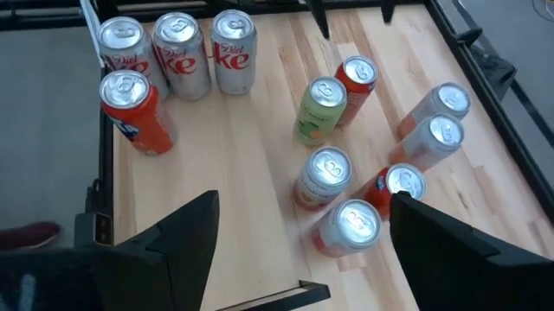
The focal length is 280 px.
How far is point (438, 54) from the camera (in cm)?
63.5
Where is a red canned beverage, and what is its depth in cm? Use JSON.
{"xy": [133, 108], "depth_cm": 32.2}
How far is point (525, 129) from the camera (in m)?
1.761
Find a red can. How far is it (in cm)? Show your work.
Pixel: (357, 70)
Edge pixels: (355, 56), (357, 112)
Span in the image = √((357 − 355)² + (112 − 56)²) = 56 px
Real span ≈ 9.3 cm
Depth = focal length × real span ÷ span in the image = 280 × 9.3 ÷ 56 = 46.5 cm
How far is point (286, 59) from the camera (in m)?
0.581
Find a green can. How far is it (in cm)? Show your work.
Pixel: (324, 98)
Edge pixels: (301, 101), (338, 119)
Span in the image = √((338 − 301)² + (119 − 101)²) = 41 px
Real span ≈ 6.2 cm
Depth = focal length × real span ÷ span in the image = 280 × 6.2 ÷ 41 = 42.3 cm
